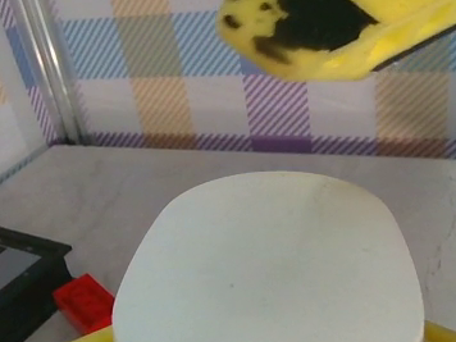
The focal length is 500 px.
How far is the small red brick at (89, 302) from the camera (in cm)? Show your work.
Physical size ≈ 3.5 cm
Edges: (67, 316), (108, 291)
Apparent size = √((108 − 67)² + (316 − 291)²) = 48 px
Depth = focal length × physical size ÷ apparent size = 500 × 3.5 ÷ 48 = 36.5 cm
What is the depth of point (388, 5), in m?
0.083
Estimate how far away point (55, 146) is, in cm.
72.8
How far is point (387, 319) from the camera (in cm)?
6.0
